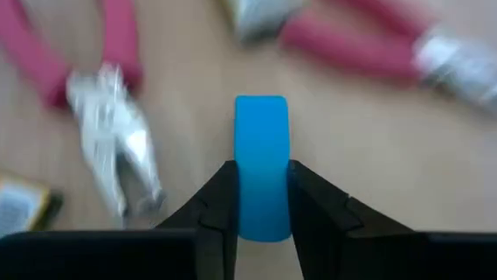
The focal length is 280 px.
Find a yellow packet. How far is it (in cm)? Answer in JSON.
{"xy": [2, 204], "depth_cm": 10.0}
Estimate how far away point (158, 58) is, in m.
0.146
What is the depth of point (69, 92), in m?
0.116
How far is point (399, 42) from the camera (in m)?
0.154
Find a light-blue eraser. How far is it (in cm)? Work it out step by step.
Pixel: (262, 143)
Opposite edges: (261, 96), (262, 240)
Size in pixels = sqrt((262 - 261)^2 + (240 - 96)^2) = 144 px
Actual size: about 5.1 cm
Depth = focal length * actual size / size in pixels = 280 * 5.1 / 144 = 9.9 cm
